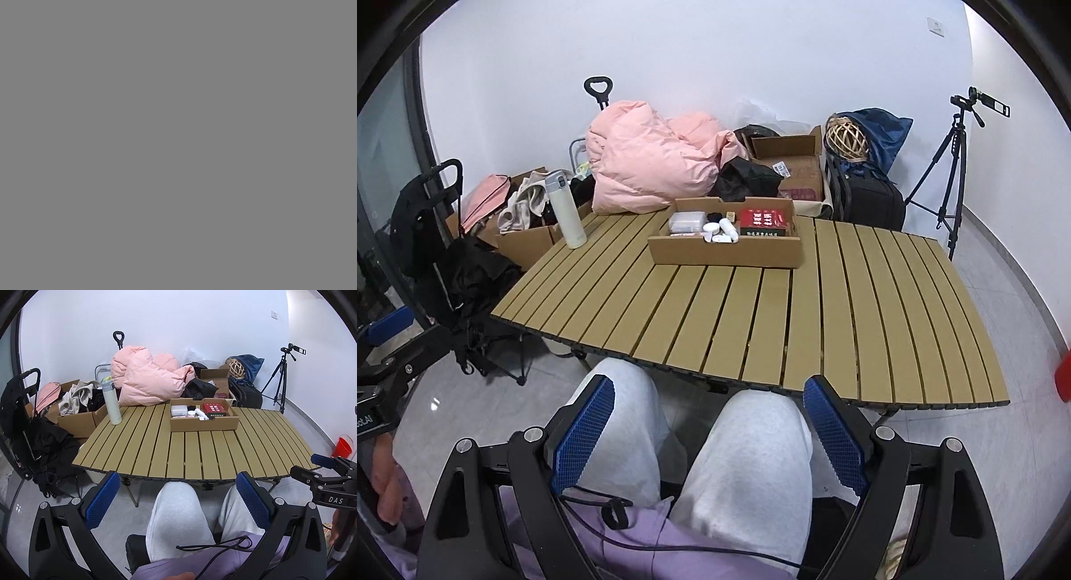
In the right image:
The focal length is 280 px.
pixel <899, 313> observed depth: 42.0 cm
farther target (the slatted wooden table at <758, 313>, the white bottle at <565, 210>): the white bottle
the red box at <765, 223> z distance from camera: 61.3 cm
